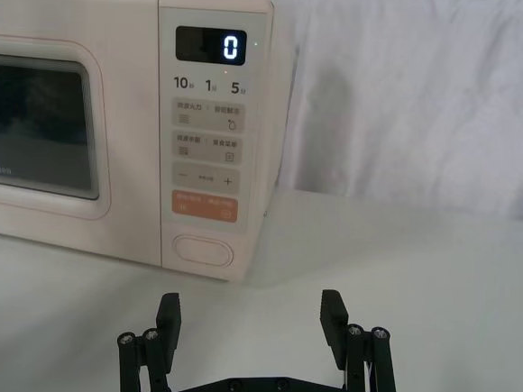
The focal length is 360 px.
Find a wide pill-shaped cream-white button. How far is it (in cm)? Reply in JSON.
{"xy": [205, 250], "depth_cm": 32.5}
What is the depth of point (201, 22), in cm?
24.8
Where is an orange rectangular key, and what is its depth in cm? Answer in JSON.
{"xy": [205, 207], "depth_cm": 30.6}
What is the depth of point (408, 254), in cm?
42.2
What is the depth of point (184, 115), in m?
0.28
